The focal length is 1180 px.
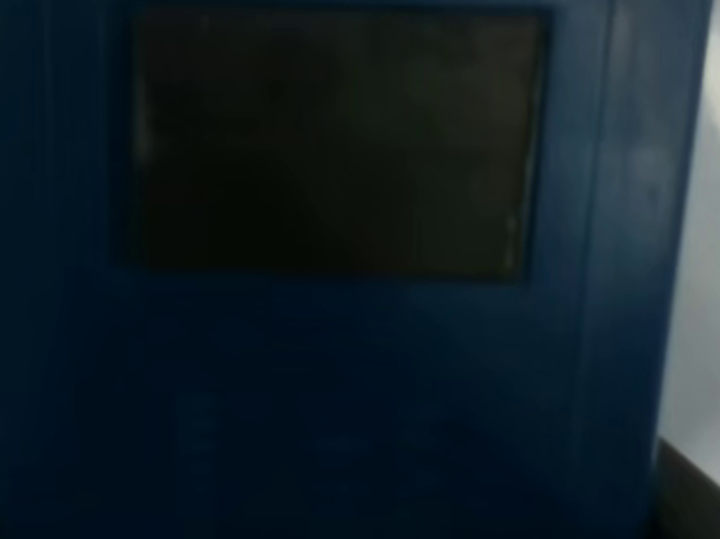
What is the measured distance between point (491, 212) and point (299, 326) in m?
0.019

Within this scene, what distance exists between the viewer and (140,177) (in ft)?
0.325

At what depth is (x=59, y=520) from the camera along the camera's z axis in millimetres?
109

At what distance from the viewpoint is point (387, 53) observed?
9.8 centimetres

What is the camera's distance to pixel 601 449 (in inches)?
4.33

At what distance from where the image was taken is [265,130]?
0.324ft

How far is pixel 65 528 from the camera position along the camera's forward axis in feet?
0.357

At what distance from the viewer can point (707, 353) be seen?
0.146 meters

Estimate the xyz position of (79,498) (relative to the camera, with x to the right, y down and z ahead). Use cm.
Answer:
(-2.6, 2.1, 10.8)

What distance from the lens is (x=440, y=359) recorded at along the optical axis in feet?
0.348

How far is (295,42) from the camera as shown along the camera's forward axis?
9.7cm

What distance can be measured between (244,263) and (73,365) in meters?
0.018

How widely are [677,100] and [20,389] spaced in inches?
2.44

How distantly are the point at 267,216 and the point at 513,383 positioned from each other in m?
0.027

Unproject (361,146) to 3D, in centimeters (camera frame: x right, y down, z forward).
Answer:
(0.0, -1.0, 10.0)

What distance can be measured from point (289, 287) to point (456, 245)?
15 mm

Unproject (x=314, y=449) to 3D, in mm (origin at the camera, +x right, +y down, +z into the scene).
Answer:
(-4, 16, 108)

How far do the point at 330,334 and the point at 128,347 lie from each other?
0.018 metres
